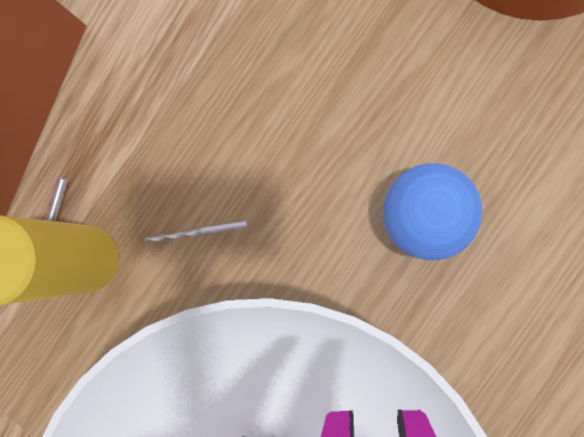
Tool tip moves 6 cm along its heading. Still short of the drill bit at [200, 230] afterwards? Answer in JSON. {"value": true}
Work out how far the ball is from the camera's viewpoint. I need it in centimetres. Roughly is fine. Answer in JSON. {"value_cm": 19}
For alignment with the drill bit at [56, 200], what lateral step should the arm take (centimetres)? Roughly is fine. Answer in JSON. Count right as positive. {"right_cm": -15}
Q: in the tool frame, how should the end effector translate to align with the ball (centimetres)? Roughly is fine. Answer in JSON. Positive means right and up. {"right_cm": 3, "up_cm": 1}
